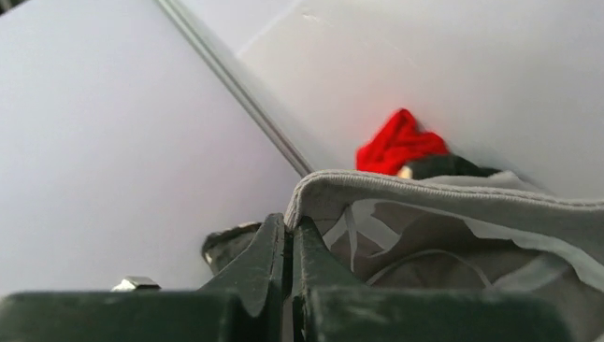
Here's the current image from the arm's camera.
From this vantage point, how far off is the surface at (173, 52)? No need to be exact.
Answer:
897 mm.
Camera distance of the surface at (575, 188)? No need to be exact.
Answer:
511 mm.
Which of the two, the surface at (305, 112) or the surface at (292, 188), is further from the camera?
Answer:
The surface at (292, 188).
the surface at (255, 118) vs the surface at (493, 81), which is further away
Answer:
The surface at (255, 118).
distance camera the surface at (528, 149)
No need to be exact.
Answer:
523 mm.
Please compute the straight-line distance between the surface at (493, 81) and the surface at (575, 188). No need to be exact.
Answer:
173 mm.
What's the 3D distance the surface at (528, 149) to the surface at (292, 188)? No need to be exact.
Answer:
587 mm.
